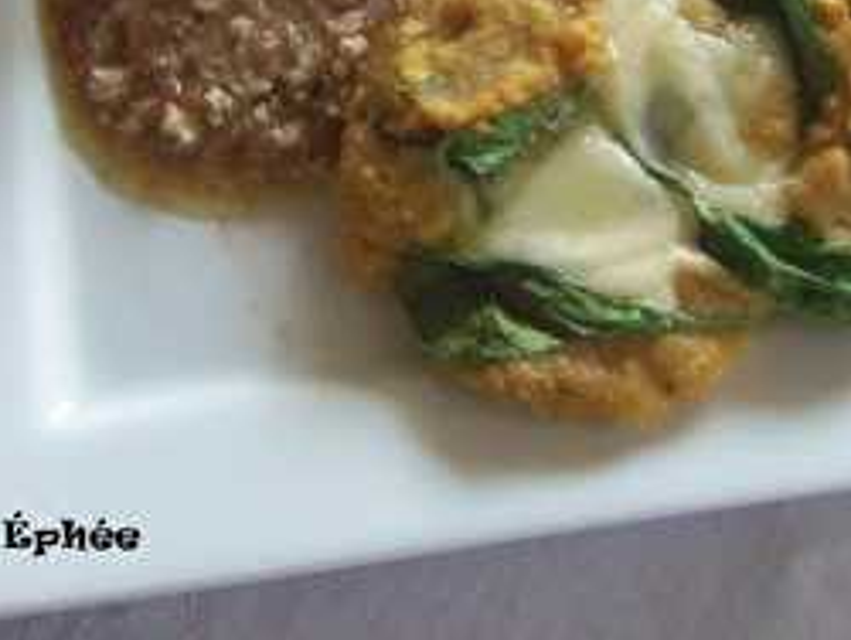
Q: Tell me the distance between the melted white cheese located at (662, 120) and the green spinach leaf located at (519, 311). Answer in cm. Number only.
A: 4.8
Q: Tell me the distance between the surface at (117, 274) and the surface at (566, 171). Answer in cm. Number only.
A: 10.2
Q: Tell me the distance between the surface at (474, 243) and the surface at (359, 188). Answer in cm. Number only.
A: 2.7
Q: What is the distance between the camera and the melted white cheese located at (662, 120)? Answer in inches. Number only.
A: 19.7
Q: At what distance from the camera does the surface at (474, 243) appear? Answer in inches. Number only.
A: 19.6
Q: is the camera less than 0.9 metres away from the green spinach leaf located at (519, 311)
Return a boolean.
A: true
